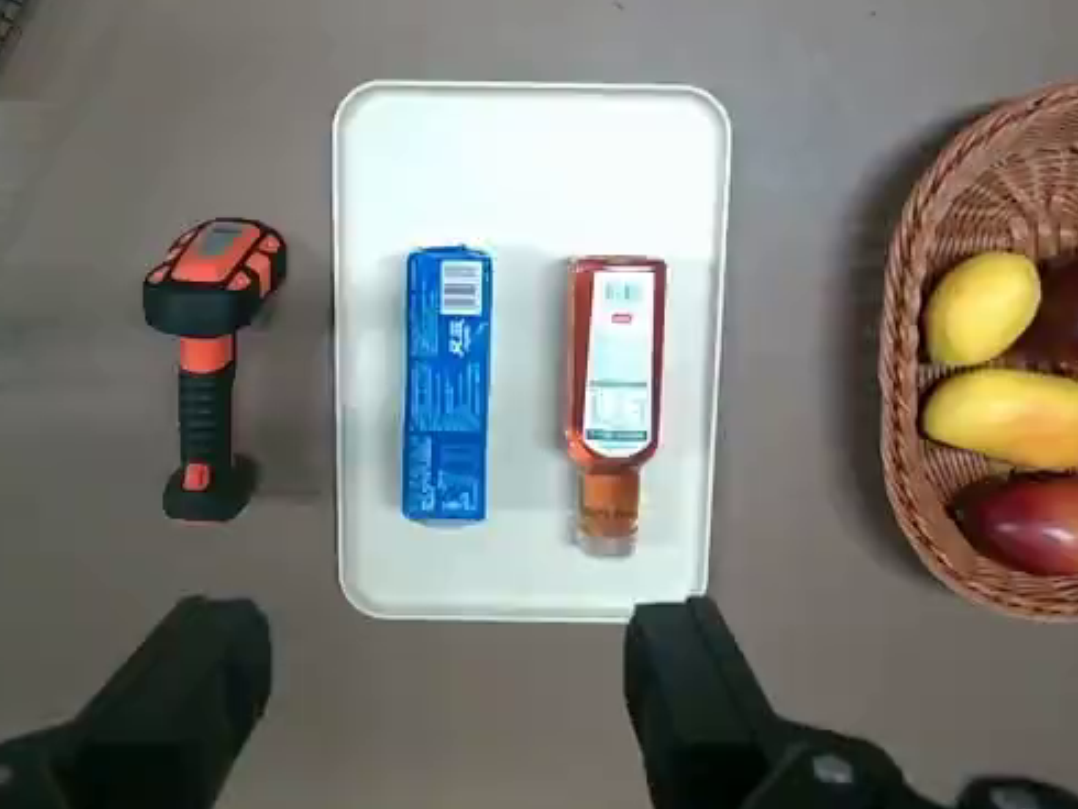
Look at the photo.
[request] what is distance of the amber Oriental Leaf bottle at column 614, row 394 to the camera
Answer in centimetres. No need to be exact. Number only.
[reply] 54
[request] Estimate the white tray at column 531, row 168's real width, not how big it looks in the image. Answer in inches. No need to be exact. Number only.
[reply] 11
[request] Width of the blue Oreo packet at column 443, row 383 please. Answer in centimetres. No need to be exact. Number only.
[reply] 5
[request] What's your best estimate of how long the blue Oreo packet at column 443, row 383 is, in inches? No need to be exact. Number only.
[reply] 7
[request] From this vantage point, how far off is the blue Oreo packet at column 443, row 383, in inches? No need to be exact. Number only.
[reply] 21
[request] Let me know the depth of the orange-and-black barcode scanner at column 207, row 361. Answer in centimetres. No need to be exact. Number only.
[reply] 52
